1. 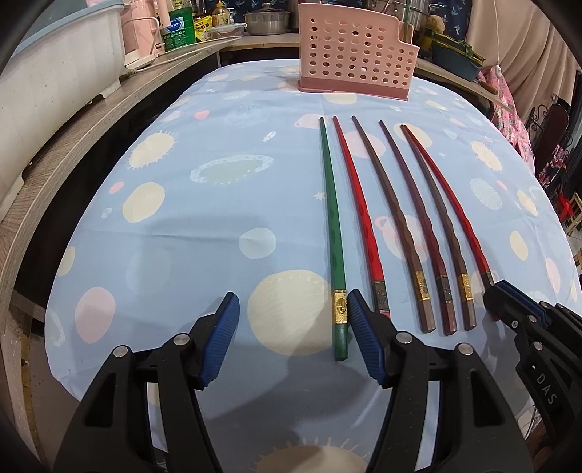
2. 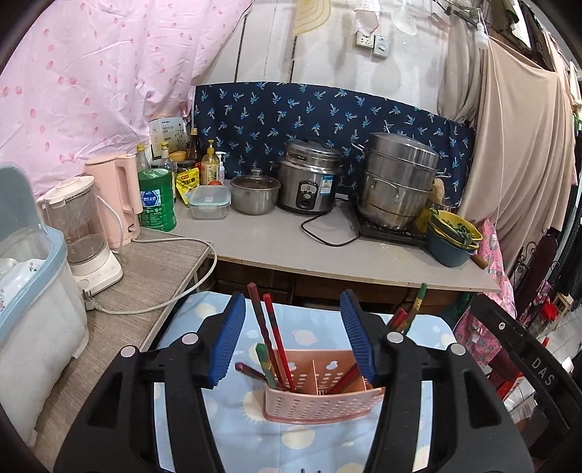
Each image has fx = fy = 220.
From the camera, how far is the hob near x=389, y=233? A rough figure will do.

742 millimetres

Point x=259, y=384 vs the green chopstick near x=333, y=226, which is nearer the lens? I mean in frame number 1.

point x=259, y=384

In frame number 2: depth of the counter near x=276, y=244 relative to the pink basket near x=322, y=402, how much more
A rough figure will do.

452 millimetres

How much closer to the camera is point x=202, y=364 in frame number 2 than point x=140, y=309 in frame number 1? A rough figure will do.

50 millimetres

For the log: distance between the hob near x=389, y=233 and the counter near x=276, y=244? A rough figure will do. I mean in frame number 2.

401 millimetres

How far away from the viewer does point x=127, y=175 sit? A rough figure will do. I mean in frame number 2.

412 millimetres

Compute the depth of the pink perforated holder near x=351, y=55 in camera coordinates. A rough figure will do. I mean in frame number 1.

231 millimetres

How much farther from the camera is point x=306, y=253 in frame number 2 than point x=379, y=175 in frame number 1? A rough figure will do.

461 millimetres

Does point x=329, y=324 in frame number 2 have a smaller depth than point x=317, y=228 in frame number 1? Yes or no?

no

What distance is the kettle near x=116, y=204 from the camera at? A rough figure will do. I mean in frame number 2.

433 millimetres

